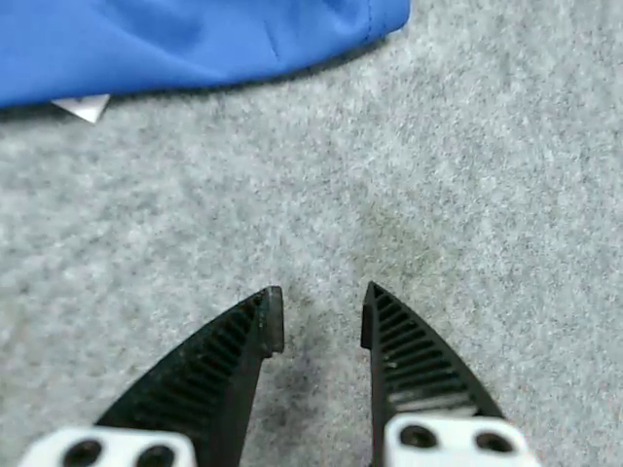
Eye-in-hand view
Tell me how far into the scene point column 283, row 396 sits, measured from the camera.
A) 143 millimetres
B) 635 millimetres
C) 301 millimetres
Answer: A
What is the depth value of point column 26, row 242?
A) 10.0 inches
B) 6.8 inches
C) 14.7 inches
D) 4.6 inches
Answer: D
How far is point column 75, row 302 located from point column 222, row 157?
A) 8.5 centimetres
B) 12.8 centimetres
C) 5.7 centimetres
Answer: C
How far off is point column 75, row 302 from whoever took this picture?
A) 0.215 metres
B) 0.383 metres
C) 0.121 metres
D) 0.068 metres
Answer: C
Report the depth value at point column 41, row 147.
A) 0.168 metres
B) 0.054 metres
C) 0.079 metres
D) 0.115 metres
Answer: D
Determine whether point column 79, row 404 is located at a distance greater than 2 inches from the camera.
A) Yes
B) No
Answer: A
